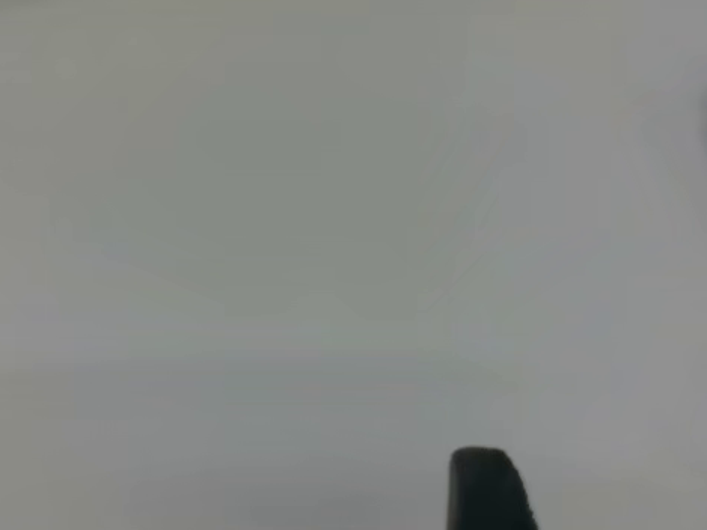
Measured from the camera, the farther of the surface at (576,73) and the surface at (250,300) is the surface at (576,73).
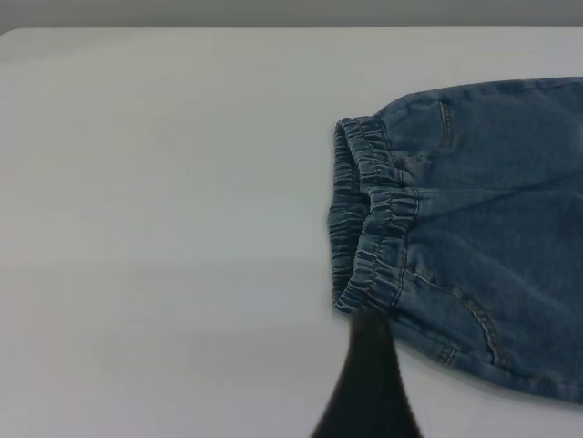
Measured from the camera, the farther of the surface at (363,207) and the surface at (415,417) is the surface at (363,207).
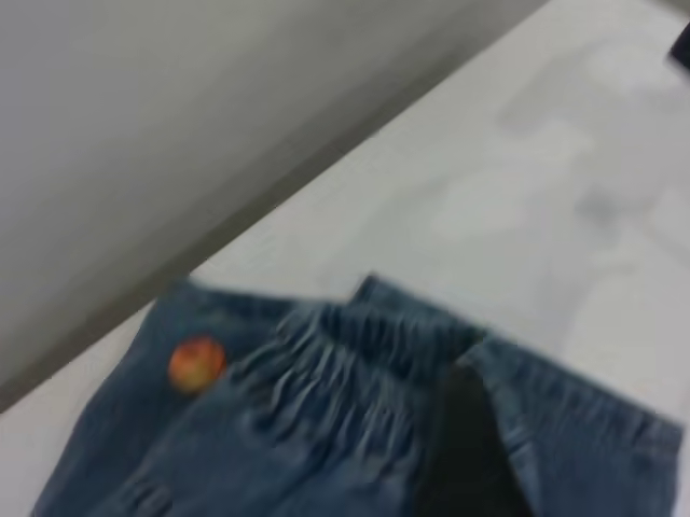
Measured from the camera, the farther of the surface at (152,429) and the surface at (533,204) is the surface at (533,204).
